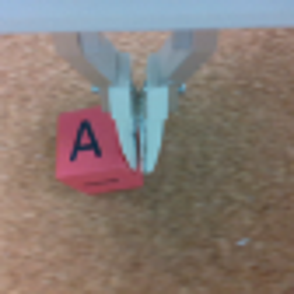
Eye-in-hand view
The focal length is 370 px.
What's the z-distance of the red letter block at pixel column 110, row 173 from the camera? about 172 millimeters
